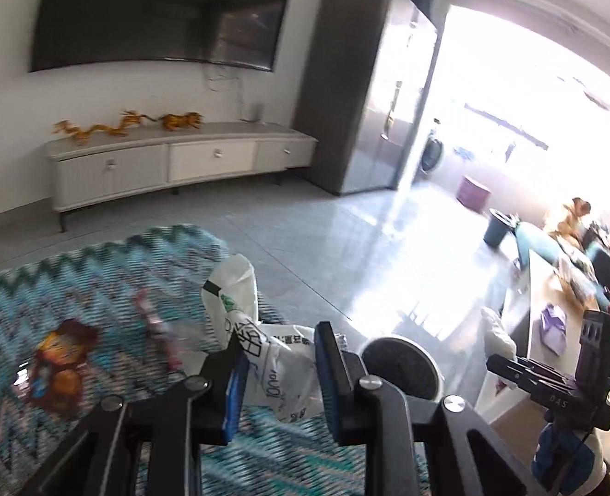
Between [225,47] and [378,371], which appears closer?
[378,371]

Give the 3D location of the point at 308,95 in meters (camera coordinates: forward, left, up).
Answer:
(2.069, -0.050, 1.234)

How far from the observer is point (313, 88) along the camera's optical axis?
6.597ft

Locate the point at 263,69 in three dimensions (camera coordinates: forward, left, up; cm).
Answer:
(167.7, 26.3, 124.4)

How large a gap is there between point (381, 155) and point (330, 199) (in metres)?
0.684

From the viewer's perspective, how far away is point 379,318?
3.759 ft

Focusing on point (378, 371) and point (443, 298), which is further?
point (443, 298)

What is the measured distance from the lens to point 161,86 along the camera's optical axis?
1287 mm

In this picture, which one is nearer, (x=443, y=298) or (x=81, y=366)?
(x=81, y=366)

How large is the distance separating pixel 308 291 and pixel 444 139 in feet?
10.972

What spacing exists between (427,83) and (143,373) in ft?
9.646

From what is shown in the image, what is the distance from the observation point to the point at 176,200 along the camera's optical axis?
1548 mm

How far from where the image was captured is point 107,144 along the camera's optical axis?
1.039m

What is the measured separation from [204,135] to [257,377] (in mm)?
1582

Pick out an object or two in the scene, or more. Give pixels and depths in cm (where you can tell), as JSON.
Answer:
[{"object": "red-and-clear wrapper", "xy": [158, 332]}, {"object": "grey fridge", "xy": [361, 83], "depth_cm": 173.1}, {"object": "table", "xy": [551, 295]}, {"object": "white TV cabinet", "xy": [177, 161], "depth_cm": 138.7}, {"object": "brown snack packet", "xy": [57, 360], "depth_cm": 20.8}, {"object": "rug", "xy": [11, 314]}]

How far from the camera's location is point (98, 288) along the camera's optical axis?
0.326 meters

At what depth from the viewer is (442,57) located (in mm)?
2104

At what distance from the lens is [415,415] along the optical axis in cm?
6.8
